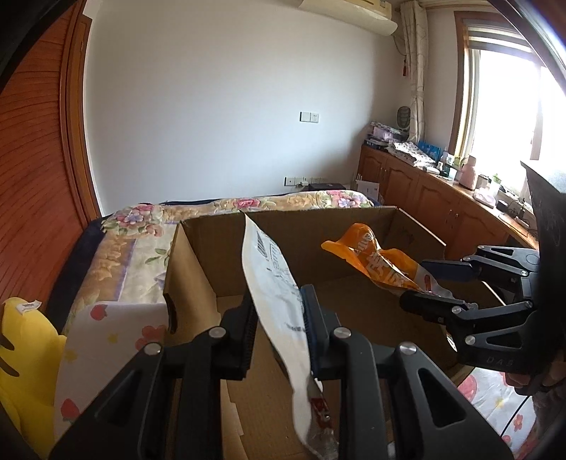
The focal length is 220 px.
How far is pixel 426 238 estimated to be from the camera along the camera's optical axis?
0.809 feet

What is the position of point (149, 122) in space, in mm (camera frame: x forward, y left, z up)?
(1302, 1028, 877)

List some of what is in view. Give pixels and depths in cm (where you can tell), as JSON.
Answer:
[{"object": "orange packet", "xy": [375, 255], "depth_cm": 16.3}, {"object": "floral quilt", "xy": [142, 226], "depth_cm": 80.1}, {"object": "white snack packet", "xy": [274, 280], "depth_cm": 10.3}, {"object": "yellow plush toy", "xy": [25, 354]}, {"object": "open cardboard box", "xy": [198, 269], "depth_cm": 23.7}]

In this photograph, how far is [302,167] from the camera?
1.899 metres

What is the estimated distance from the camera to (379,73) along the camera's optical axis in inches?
58.57

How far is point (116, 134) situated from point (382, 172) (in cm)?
227.8

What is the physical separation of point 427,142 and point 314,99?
107.8 centimetres

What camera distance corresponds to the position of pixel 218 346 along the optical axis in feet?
0.232

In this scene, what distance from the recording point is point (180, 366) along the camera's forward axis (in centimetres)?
6.0

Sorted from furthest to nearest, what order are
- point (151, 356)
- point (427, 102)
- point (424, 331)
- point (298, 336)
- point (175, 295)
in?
point (427, 102)
point (424, 331)
point (175, 295)
point (298, 336)
point (151, 356)

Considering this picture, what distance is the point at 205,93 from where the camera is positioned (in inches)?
52.10

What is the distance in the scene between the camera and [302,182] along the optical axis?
197.4cm

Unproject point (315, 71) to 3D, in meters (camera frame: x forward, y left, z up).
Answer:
(1.406, -0.280, 1.350)

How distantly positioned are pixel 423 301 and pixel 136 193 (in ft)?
6.716

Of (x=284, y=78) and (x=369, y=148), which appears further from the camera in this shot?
(x=369, y=148)

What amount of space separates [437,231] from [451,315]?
148.8 centimetres

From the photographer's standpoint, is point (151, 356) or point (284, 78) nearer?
point (151, 356)

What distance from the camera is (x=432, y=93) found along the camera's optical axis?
4.119ft
